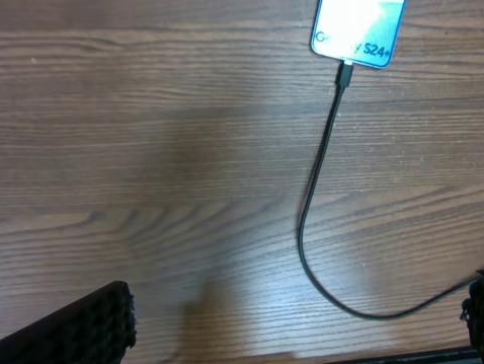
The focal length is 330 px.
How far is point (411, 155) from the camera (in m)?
0.34
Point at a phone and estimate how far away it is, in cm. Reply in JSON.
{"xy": [356, 26], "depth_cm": 29.3}
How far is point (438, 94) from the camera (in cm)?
32.3
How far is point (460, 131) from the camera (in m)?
0.33
